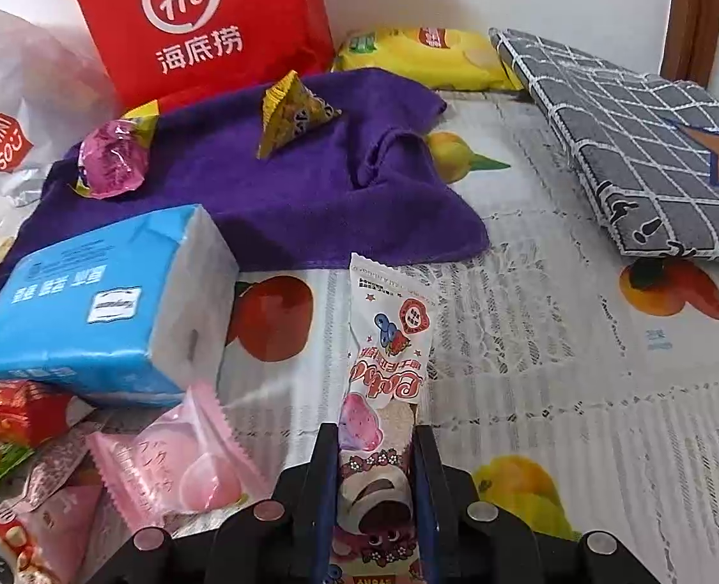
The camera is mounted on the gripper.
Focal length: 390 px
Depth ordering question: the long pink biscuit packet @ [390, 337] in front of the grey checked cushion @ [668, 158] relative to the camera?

Yes.

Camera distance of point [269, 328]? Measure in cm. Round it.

I'd say 19 cm.

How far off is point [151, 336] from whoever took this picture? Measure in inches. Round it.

Point [151, 336] sits about 5 in away.

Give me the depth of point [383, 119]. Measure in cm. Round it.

Point [383, 119] sits about 25 cm away.

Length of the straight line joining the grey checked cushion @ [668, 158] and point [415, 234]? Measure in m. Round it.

It's about 0.22 m.

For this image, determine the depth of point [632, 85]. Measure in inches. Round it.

Roughly 12 in.

